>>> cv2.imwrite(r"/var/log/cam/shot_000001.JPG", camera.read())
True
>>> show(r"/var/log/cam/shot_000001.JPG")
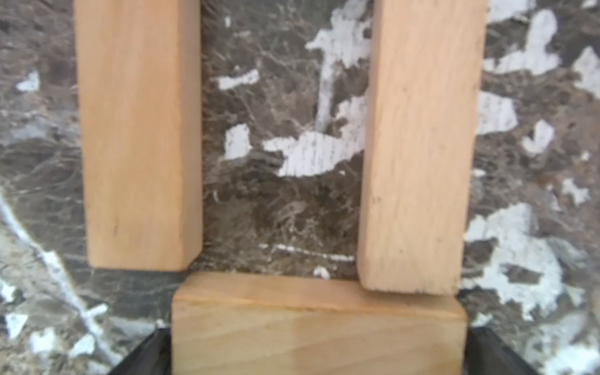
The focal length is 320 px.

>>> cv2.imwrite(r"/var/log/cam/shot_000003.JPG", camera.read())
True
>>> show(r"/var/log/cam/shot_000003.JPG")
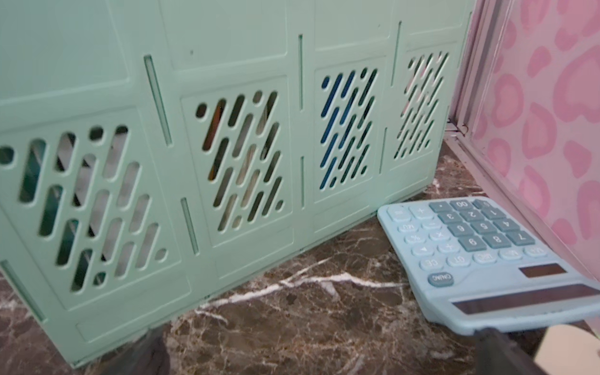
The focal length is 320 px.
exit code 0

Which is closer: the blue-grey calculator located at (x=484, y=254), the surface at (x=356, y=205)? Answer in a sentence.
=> The blue-grey calculator located at (x=484, y=254) is closer.
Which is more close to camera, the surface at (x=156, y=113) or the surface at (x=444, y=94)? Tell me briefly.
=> The surface at (x=156, y=113), it seems.
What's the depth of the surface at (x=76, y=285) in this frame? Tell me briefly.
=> About 7.2 inches.
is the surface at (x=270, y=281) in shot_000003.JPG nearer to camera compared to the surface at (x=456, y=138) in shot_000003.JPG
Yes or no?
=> yes
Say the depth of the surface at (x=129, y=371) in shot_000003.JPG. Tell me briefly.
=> 3.2 inches from the camera.
